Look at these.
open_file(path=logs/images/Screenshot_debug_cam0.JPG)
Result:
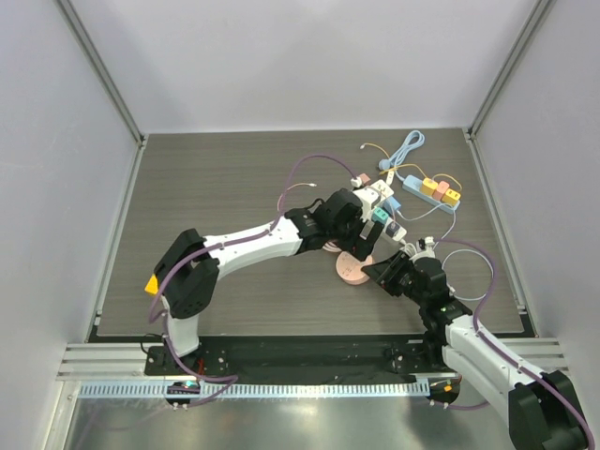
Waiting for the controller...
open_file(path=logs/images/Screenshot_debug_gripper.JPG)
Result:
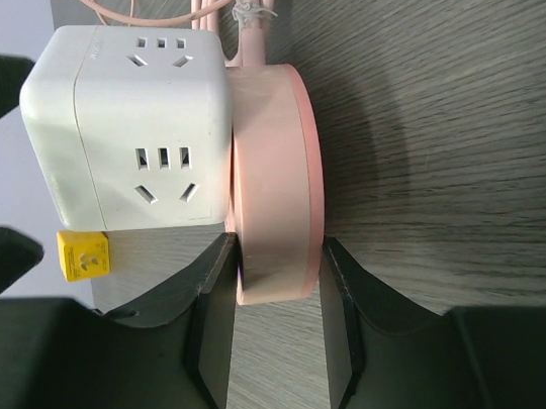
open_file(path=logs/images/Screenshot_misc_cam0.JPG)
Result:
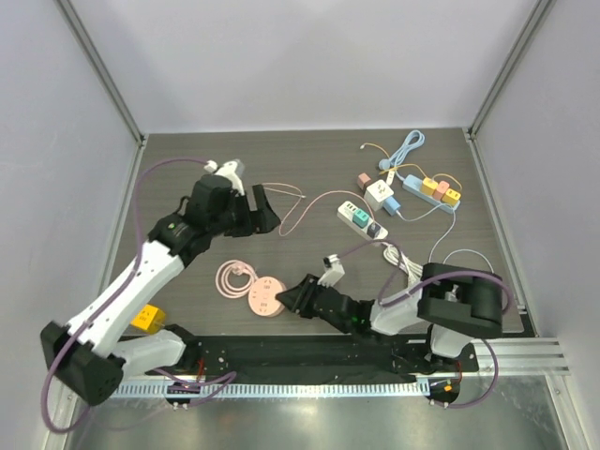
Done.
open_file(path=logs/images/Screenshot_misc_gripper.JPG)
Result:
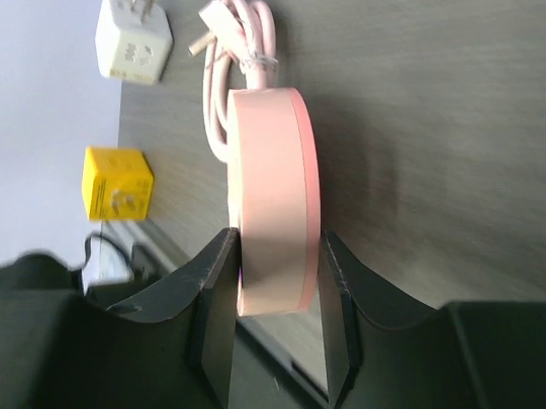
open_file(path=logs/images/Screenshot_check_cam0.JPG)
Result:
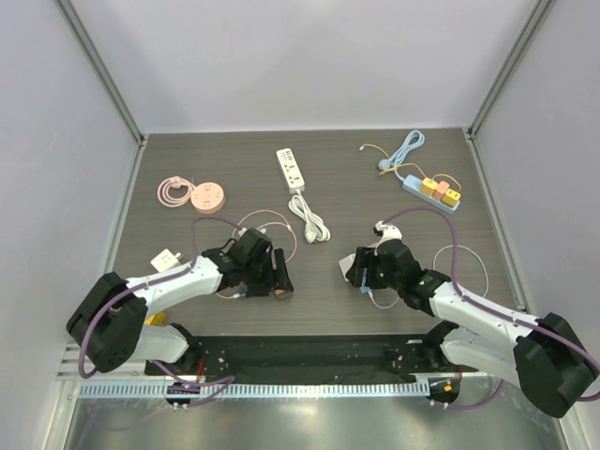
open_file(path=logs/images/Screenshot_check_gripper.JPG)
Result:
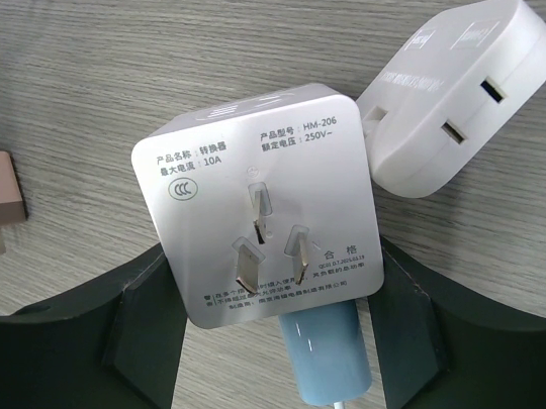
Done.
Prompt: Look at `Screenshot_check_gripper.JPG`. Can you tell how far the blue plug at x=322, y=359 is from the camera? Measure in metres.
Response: 0.128 m.

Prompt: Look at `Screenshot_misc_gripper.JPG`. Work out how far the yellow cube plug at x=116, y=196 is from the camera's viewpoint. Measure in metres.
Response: 0.416 m.

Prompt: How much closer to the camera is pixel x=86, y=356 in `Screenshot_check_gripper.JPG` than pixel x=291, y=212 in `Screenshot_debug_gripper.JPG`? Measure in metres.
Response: 0.055 m.

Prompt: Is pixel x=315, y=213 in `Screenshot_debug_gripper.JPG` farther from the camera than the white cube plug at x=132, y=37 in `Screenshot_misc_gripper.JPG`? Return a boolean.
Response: False

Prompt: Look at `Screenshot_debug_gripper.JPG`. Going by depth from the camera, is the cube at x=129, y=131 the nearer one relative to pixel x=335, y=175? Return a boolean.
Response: True

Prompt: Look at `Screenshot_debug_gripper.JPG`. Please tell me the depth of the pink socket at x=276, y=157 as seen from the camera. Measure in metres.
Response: 0.124 m.

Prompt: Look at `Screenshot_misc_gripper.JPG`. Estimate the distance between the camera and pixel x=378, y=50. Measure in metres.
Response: 0.165 m.

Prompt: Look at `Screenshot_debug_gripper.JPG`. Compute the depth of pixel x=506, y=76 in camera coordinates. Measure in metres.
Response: 0.114 m.

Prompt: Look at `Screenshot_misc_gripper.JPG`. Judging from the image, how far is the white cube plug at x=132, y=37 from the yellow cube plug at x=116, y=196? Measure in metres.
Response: 0.158 m.

